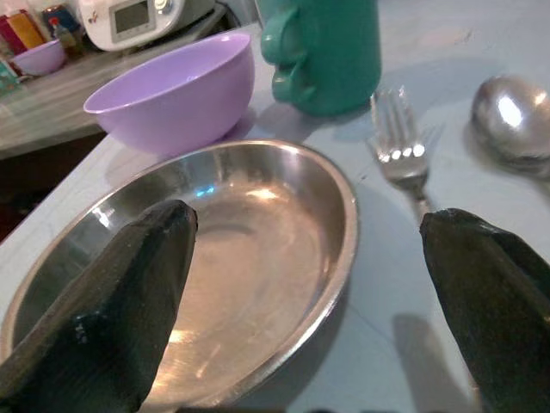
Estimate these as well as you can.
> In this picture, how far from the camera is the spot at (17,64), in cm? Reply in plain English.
93.5 cm.
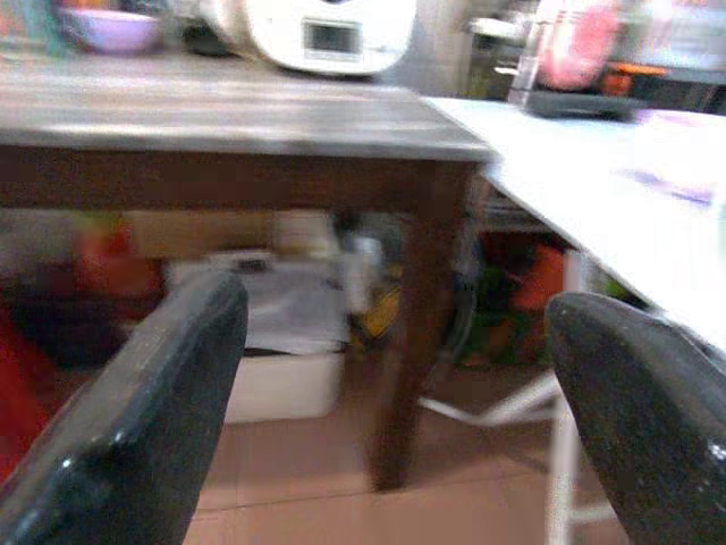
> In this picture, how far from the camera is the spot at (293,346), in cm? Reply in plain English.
90.6 cm.
